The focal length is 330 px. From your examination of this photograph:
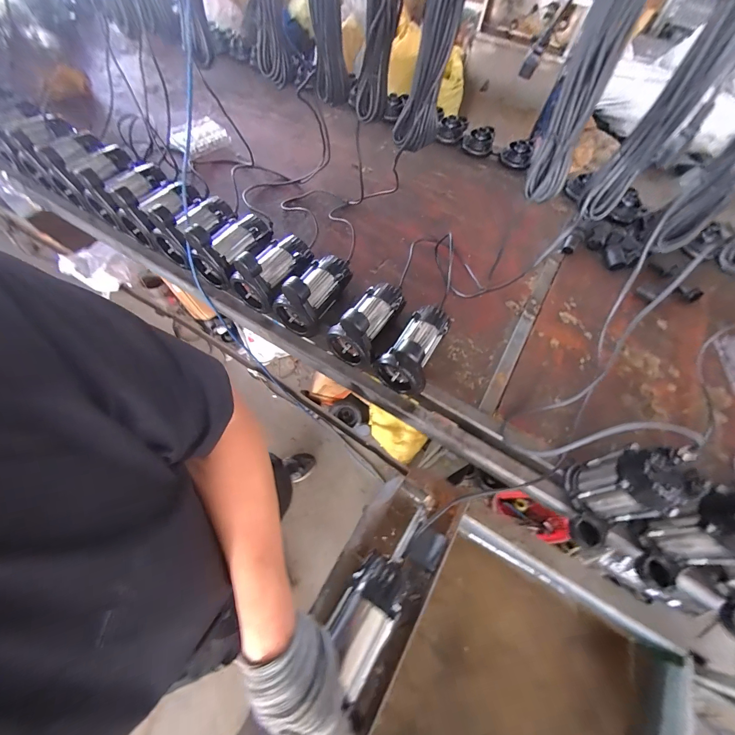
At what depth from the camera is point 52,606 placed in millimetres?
179

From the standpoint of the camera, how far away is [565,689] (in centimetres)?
55.9

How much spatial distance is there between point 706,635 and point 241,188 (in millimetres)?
2281

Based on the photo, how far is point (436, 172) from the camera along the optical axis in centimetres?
117.6

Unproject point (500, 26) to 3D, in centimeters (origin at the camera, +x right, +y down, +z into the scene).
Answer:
(78.1, -200.0, 190.8)

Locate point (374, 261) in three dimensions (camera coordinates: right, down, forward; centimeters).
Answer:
(2.0, -31.0, 95.6)

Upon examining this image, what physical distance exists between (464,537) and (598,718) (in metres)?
0.319

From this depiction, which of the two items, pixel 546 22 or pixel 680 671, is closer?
pixel 680 671

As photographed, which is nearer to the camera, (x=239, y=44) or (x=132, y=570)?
(x=132, y=570)

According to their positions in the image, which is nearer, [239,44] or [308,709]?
[308,709]

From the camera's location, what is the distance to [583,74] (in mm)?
422

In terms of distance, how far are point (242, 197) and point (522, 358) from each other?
965 mm

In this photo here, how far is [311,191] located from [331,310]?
0.415m

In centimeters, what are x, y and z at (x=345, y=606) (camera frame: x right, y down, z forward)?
(-3.3, 35.3, 48.0)

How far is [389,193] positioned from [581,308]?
2.141ft

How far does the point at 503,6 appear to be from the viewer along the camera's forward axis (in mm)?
1817

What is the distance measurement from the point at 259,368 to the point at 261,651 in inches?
51.08

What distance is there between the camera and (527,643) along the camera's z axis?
0.606 meters

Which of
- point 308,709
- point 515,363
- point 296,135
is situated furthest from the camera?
point 296,135

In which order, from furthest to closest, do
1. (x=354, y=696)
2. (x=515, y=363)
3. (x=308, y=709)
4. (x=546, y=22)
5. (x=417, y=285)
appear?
(x=546, y=22) > (x=417, y=285) > (x=515, y=363) > (x=354, y=696) > (x=308, y=709)

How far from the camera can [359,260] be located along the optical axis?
0.961 meters

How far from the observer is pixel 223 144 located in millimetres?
1144

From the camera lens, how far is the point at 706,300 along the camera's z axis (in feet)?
3.115
